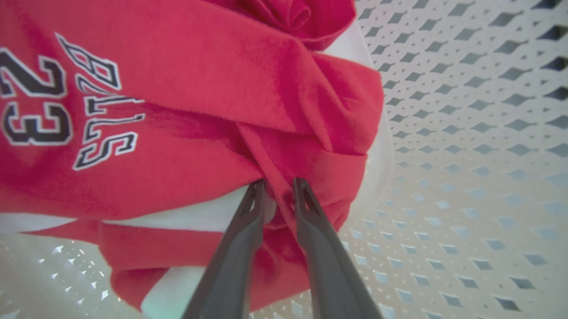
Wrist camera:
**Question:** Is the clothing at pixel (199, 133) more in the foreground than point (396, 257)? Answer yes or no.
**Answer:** yes

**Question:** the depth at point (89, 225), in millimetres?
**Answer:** 97 millimeters

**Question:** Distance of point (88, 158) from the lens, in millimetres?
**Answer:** 88 millimeters

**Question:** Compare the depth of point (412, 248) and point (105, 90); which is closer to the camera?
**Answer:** point (105, 90)

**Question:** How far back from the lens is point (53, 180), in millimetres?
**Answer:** 83 millimeters

